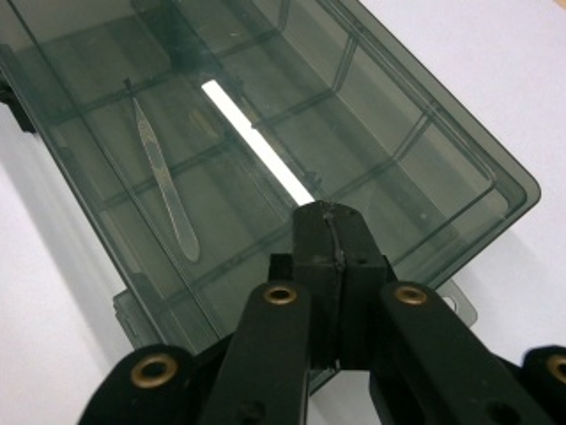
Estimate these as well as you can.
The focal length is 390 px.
Input: Identify whichever of the smoky box lid at column 259, row 144 and the surface at column 99, row 277 lies farther from the camera.
A. the smoky box lid at column 259, row 144
B. the surface at column 99, row 277
Output: A
Input: Which is nearer in depth, the surface at column 427, row 236 or the surface at column 30, row 257?
A. the surface at column 30, row 257
B. the surface at column 427, row 236
Output: A
Input: how far is the surface at column 99, row 277 from the smoky box lid at column 259, row 144 in real life
A. 39.4 cm
B. 8.7 cm
C. 18.5 cm
D. 83.5 cm
Output: B
Input: Work out how far the surface at column 556, row 278 is from the camera's viewpoint.
A. 36.2 cm
B. 17.2 cm
Output: B
Input: Depth check: which is nearer the camera, the surface at column 306, row 80 or the surface at column 305, row 208?
A. the surface at column 305, row 208
B. the surface at column 306, row 80
Output: A
Input: How far from the camera would you say the surface at column 474, row 247 is?
A. 12.7 cm
B. 23.0 cm
Output: A
Input: Roughly how far is the surface at column 474, row 247 from the surface at column 556, row 278 in the actual scene?
A. 3.8 cm
B. 0.9 cm
C. 1.8 cm
D. 7.8 cm
Output: D
